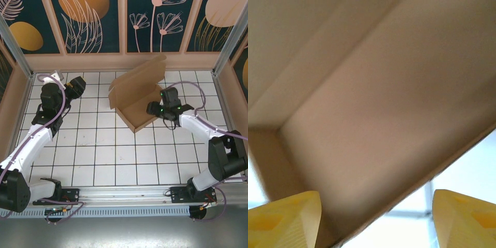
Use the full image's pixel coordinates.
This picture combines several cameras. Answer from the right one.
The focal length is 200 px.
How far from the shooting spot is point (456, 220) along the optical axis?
6.7 centimetres

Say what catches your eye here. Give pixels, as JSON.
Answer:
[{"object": "box", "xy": [377, 103]}]

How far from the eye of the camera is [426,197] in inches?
7.27

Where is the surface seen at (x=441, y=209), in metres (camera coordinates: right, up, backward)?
(0.028, -0.035, -0.081)

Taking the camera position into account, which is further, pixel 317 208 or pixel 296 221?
pixel 317 208

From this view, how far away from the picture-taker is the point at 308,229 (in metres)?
0.078

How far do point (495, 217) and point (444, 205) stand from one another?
0.017 m

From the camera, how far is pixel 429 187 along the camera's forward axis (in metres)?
0.184

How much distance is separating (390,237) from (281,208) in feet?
0.496

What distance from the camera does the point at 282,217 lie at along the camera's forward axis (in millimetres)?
68

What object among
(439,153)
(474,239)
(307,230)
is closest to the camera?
(474,239)

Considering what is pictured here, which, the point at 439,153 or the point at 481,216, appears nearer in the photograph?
the point at 481,216

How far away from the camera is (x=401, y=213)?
0.191 meters

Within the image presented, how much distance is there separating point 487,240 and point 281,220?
0.062 m

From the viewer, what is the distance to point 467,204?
73 mm

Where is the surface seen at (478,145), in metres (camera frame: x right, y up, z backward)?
(0.091, -0.018, -0.173)

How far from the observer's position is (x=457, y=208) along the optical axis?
0.070 meters

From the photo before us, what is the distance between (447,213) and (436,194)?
0.039 ft
